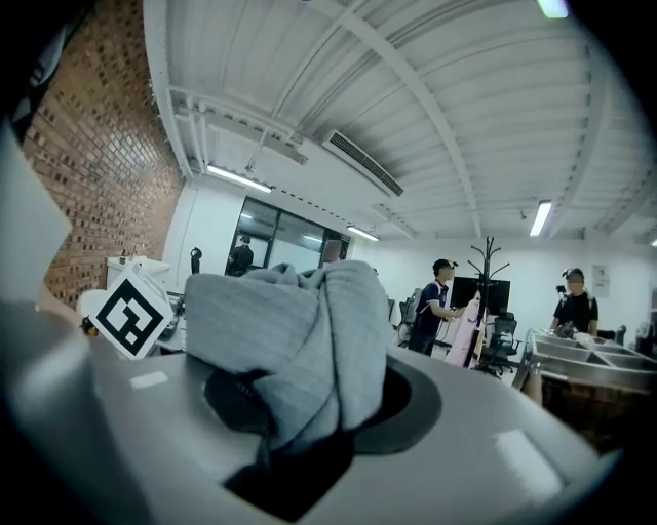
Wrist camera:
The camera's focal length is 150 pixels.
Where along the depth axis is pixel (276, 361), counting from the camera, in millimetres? 59 millimetres
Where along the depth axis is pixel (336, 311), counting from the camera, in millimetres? 71 millimetres
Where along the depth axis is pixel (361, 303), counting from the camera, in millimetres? 74 millimetres
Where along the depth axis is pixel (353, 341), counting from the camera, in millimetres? 65 millimetres
